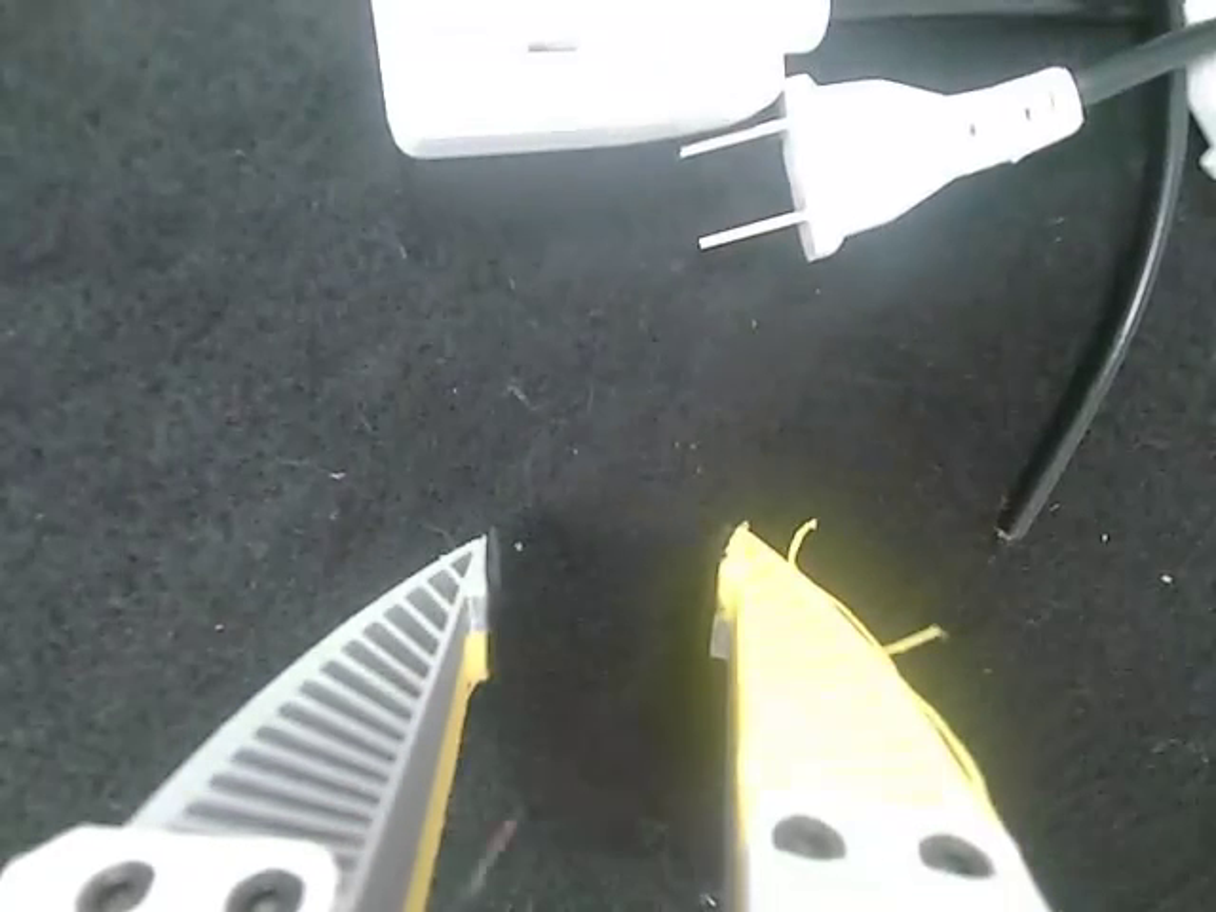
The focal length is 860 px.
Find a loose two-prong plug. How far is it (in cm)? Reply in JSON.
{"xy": [912, 132], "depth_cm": 11.2}
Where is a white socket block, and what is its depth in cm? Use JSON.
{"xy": [570, 67], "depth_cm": 10.1}
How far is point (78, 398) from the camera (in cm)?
11.7
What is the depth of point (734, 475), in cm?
13.3
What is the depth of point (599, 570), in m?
0.13
